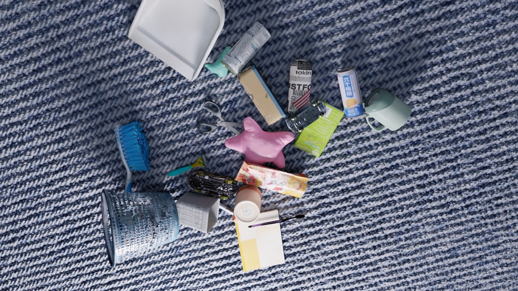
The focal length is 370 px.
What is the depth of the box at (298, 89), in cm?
104.8
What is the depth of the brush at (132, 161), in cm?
114.7
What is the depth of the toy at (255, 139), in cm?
110.0
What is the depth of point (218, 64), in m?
1.03
